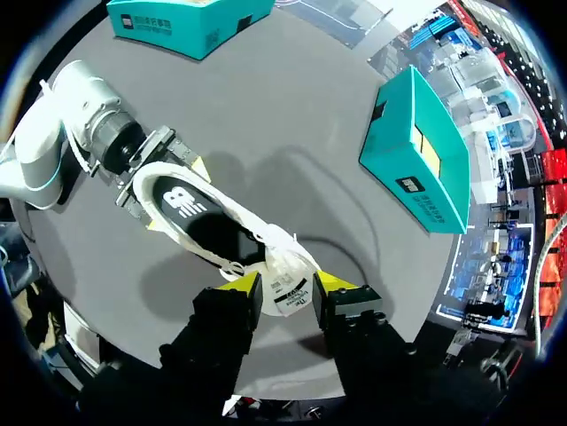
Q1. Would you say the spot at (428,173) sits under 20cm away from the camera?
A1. Nope

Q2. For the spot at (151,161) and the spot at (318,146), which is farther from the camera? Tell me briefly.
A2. The spot at (318,146) is deeper.

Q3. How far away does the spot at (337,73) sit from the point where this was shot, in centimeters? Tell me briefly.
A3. 38.1cm from the camera.

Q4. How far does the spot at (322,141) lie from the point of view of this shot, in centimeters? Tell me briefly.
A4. Maybe 35.0cm.

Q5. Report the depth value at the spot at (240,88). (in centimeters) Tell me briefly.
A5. It's 29.9cm away.

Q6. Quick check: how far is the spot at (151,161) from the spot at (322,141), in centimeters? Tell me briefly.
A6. roughly 30.2cm

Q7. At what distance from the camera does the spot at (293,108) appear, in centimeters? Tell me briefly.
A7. Its depth is about 33.3cm.

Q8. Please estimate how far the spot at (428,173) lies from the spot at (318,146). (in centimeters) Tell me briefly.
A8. About 22.1cm, straight-line.

